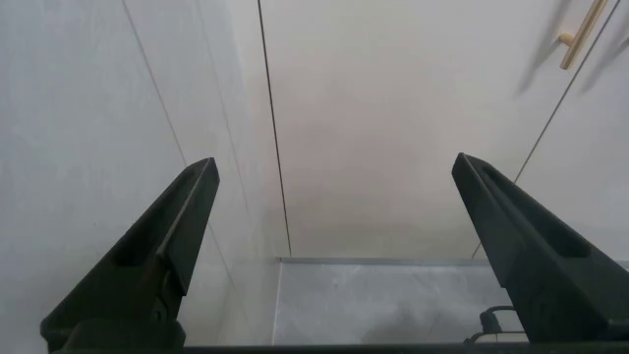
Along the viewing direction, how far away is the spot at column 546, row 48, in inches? 20.8 in.
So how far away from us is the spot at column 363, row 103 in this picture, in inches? 23.7 in.
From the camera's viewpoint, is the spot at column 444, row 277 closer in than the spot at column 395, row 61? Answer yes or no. No.
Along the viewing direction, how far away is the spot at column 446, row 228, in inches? 33.8 in.
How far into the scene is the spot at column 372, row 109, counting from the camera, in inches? 24.0 in.
